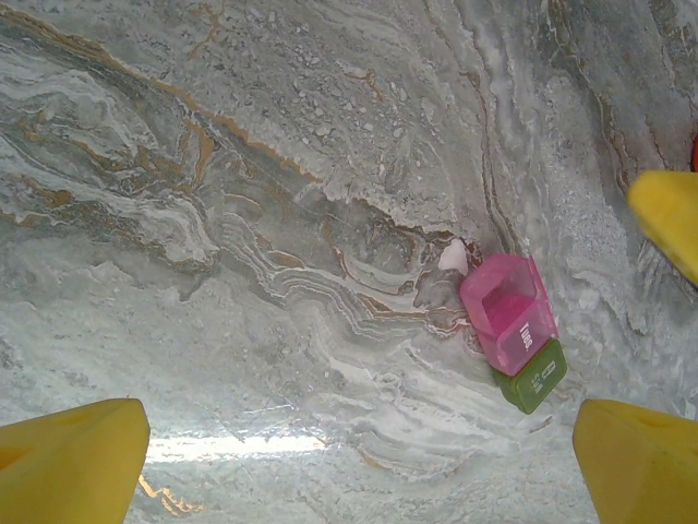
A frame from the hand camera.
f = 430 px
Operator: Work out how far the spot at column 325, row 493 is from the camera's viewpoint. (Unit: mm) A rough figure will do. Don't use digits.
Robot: Two hundred six millimetres
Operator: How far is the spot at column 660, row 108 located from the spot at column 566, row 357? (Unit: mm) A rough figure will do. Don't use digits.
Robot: One hundred ninety-four millimetres
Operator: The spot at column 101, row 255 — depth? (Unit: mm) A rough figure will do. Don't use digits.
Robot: One hundred forty-four millimetres
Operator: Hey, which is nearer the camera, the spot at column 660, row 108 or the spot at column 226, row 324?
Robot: The spot at column 226, row 324
